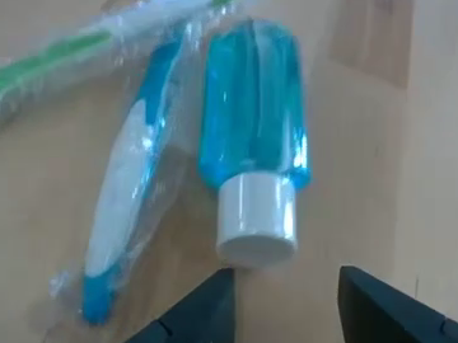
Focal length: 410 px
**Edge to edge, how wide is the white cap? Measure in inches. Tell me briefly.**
Best guess: 0.8 inches.

